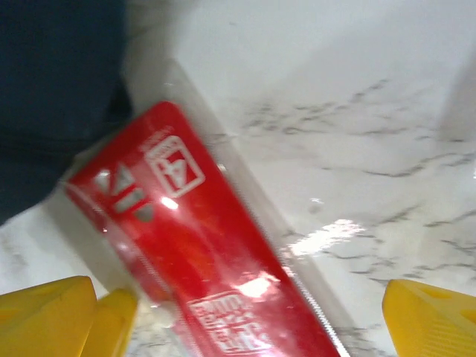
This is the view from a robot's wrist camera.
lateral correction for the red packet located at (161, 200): Left
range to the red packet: 13.3 centimetres
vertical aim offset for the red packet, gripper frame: Up by 0.8 centimetres
